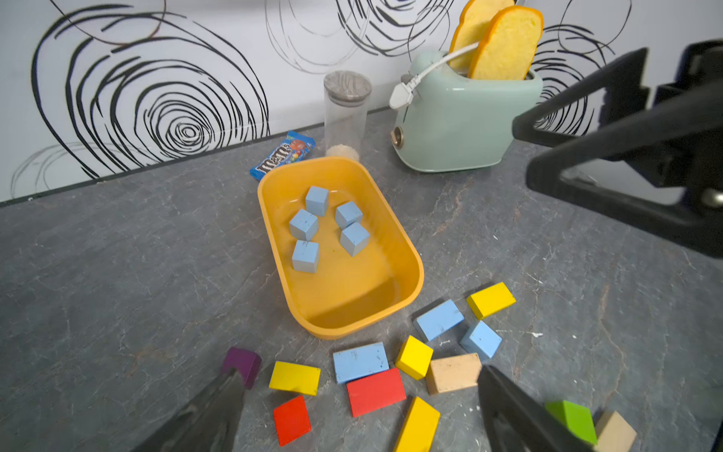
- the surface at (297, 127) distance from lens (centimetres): 57
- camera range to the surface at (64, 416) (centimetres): 24
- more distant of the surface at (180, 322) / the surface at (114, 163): surface at (114, 163)
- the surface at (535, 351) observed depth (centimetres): 33
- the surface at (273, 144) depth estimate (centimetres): 50
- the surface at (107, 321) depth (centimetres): 29
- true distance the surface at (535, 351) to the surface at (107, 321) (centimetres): 53
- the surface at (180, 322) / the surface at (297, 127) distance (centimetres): 43
